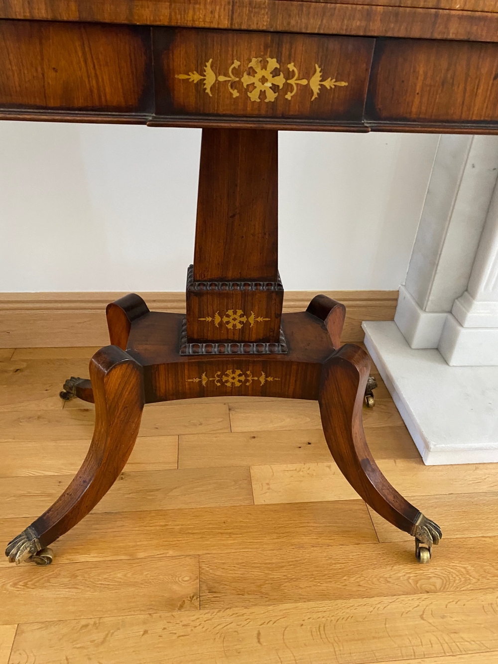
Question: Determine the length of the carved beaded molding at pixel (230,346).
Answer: ~0.18 metres.

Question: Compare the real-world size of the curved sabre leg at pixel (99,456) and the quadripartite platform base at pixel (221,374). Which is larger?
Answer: The quadripartite platform base.

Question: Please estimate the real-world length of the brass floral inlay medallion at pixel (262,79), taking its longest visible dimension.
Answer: ~0.21 metres.

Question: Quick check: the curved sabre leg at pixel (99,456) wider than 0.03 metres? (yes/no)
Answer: Yes.

